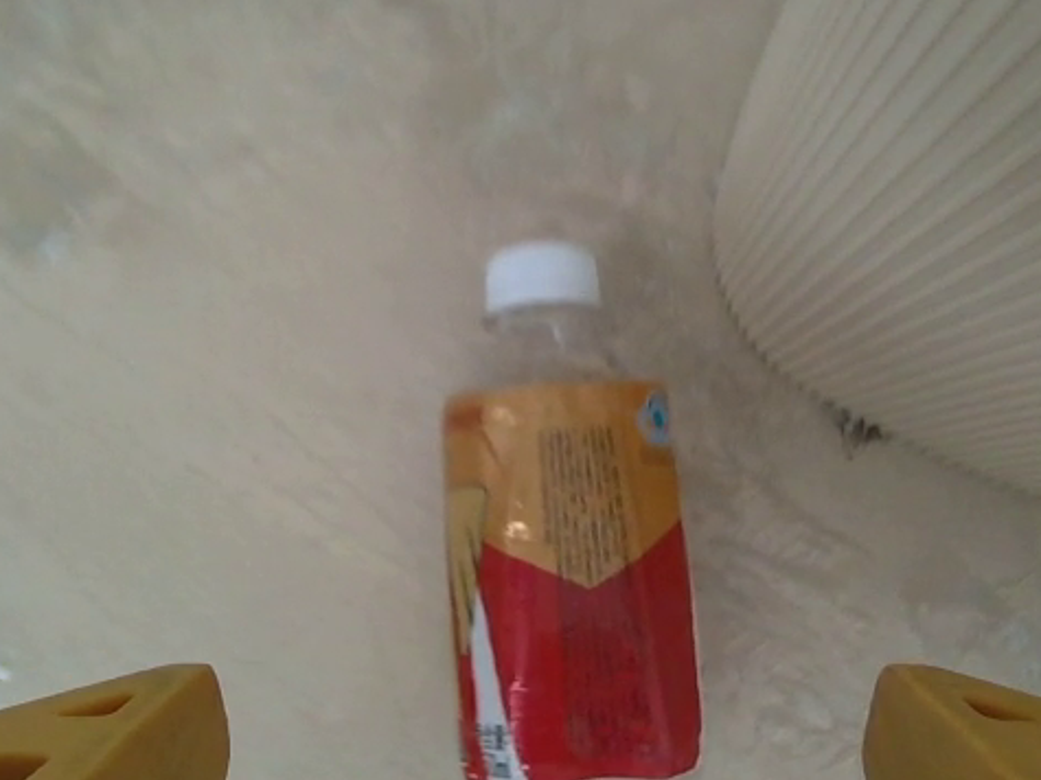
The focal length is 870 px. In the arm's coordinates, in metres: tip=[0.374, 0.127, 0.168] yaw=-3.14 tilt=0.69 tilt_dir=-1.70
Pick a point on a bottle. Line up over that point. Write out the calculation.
Bottle: pixel (575, 586)
Going straight down, the gripper lands at: (503, 645)
Error right in the picture ≈ 0.015 m
Error up in the picture ≈ 0.013 m
Picture right, in the arm's axes = (cos(yaw), sin(yaw)) = (cos(-3.14), sin(-3.14)) = (-1.000, -0.002)
Picture up, in the arm's axes = (-sin(yaw), cos(yaw)) = (0.002, -1.000)
Move = error right * picture right + error up * picture up = 0.015 * (-1.000, -0.002) + 0.013 * (0.002, -1.000) = (-0.015, -0.013) m
Goal = tip + move = (0.374, 0.127) + (-0.015, -0.013) = (0.359, 0.114) m
Distance to move = sqrt((-0.015)^2 + (-0.013)^2) = 0.01985 m
Lined up before the move (within 0.02 m)? 0.01985 < 0.02, so yes
